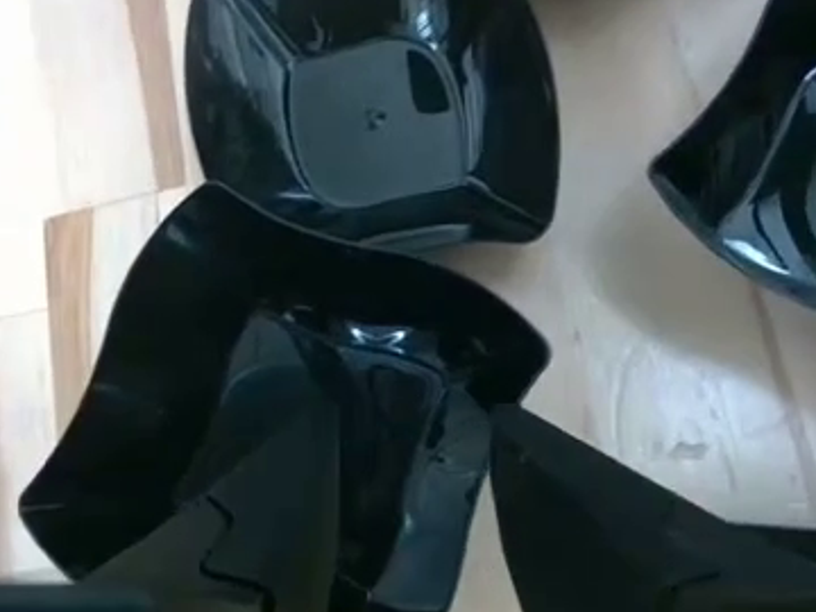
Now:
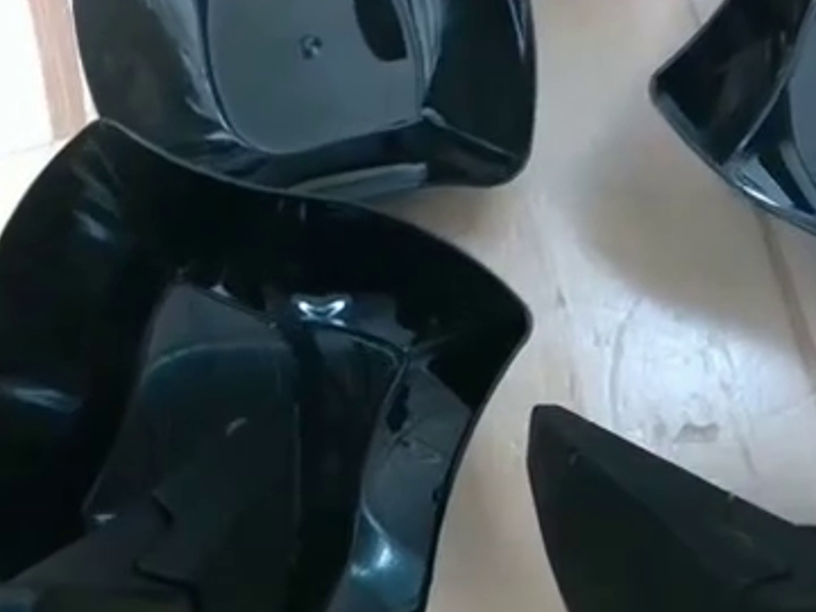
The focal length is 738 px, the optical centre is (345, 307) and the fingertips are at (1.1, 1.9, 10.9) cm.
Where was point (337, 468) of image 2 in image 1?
[386, 476]
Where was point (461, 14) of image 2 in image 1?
[498, 98]
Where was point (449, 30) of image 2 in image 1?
[489, 111]
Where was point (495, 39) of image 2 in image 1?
[526, 120]
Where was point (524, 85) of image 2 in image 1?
[550, 159]
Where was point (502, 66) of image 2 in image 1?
[531, 143]
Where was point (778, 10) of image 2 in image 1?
[766, 101]
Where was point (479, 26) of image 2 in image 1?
[513, 108]
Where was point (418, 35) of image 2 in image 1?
[463, 113]
